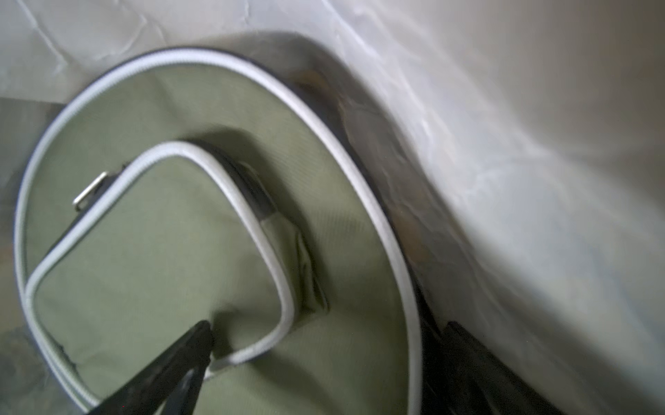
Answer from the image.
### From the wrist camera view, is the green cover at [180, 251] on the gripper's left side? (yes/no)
Yes

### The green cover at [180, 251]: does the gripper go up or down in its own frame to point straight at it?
up

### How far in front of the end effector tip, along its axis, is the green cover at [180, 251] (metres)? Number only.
0.017

